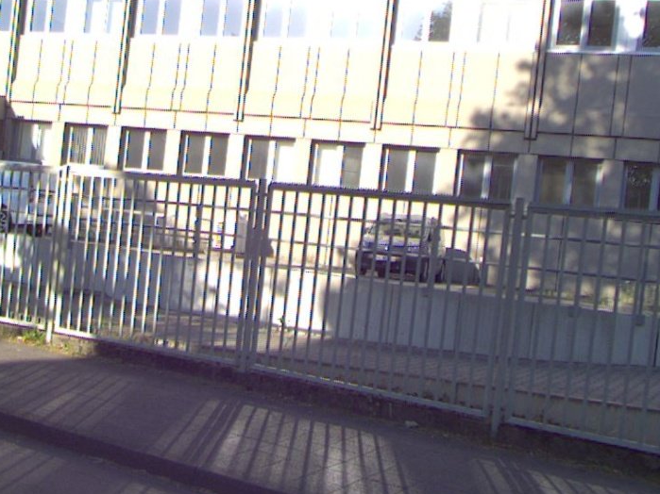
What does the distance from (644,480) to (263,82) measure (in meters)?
25.2

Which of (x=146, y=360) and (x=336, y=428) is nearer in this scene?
(x=336, y=428)

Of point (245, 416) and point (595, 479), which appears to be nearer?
point (595, 479)

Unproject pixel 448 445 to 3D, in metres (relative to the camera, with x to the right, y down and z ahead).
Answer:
(0.95, 1.56, 7.79)

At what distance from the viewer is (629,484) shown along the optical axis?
723 cm

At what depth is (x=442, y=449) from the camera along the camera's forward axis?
7.61 m

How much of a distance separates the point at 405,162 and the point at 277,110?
616cm

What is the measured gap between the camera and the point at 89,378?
28.5ft

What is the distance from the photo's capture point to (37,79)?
1322 inches

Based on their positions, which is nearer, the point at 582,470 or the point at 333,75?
the point at 582,470

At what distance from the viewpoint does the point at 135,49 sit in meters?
32.4

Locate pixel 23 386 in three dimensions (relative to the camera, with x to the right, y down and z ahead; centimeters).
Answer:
(-270, 118, 791)

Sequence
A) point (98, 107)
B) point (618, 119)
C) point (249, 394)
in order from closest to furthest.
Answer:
point (249, 394)
point (618, 119)
point (98, 107)

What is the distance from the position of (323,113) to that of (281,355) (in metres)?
20.0

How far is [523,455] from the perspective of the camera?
7.64 meters

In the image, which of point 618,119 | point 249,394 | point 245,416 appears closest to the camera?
point 245,416

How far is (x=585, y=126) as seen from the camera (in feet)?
92.8

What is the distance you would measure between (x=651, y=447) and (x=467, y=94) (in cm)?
2237

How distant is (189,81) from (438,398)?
82.8 feet

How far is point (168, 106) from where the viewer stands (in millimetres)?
31848

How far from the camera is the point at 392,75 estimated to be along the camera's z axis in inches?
1180

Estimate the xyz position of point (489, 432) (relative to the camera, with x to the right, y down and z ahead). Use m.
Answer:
(1.30, 1.49, 8.00)

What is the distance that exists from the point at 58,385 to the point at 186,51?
25130 millimetres
